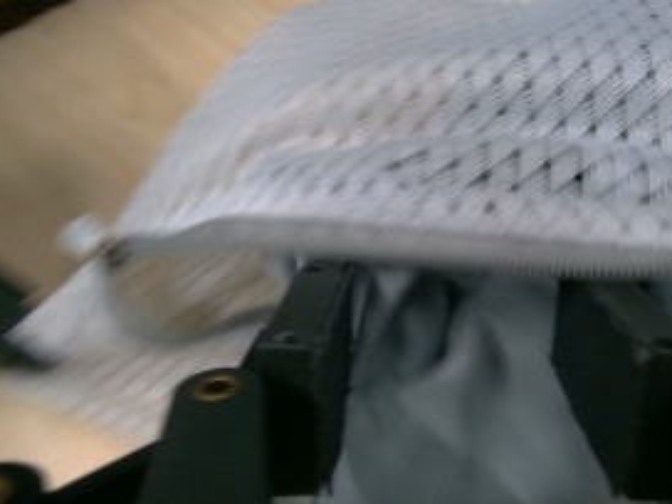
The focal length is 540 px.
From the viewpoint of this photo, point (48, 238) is 21.4cm away.
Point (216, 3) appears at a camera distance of 26.8cm.
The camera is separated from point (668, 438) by 6.4cm.
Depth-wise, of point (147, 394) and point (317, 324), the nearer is point (317, 324).
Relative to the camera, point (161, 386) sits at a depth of 16.0cm.
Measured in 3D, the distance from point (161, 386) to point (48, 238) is 8.9cm.
